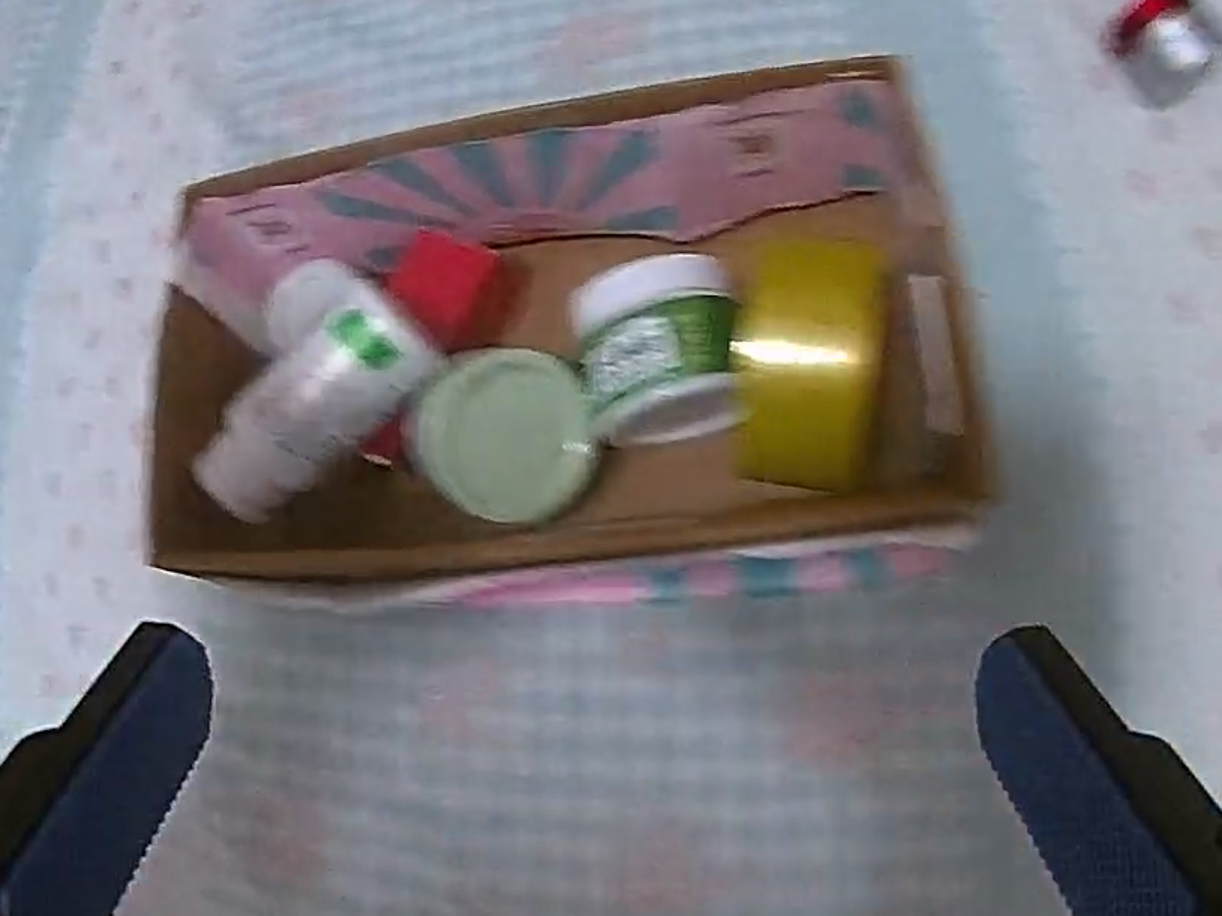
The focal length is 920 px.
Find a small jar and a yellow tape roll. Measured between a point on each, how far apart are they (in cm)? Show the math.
Small jar: at (654, 321), depth ≈ 34.1 cm
Yellow tape roll: at (811, 315), depth ≈ 29.4 cm
Difference across the image ≈ 4.9 cm
Depth difference = 34.1 - 29.4 = 4.7 cm
Straight-line distance = √(difference across the image² + depth difference²) = √(4.9² + 4.7²) = 6.8 cm
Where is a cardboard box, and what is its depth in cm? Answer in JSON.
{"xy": [371, 525], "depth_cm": 41.5}
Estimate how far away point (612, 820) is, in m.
0.347
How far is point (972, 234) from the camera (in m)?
0.380
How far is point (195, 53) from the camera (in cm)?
55.3
